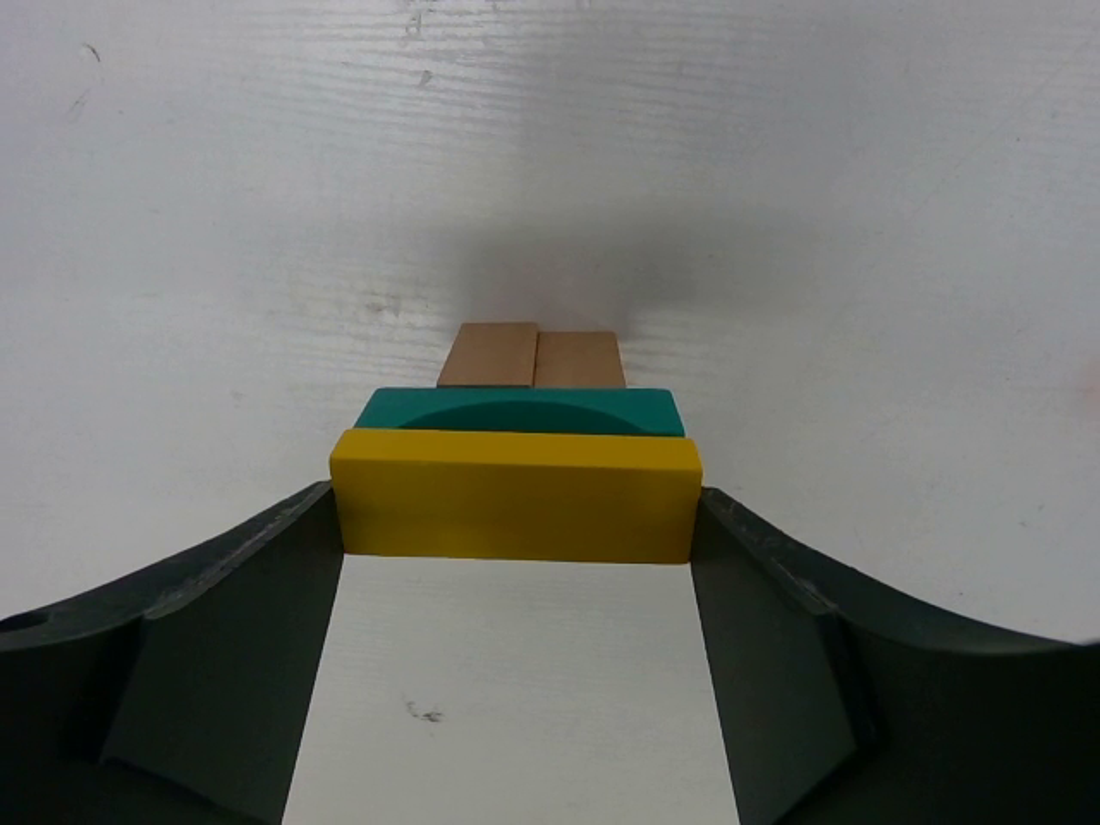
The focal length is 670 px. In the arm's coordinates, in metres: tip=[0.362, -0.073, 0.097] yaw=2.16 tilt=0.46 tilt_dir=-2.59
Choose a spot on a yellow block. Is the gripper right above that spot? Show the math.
Yellow block: at (418, 490)
Spot straight below the gripper: (518, 499)
Offset right in the image ≈ -0.020 m
Offset up in the image ≈ 0.008 m
Image right, in the arm's axes = (cos(yaw), sin(yaw)) = (cos(2.16), sin(2.16)) = (-0.556, 0.831)
Image up, in the arm's axes = (-sin(yaw), cos(yaw)) = (-0.831, -0.556)
Move = offset right × image right + offset up × image up = -0.020 × (-0.556, 0.831) + 0.008 × (-0.831, -0.556) = (0.004, -0.021) m
Target = tip + move = (0.362, -0.073) + (0.004, -0.021) = (0.366, -0.094) m
Distance to move = √(0.004² + (-0.021)²) = 0.021 m
Lined up (within 0.02 m)? 0.021 ≥ 0.02, so no
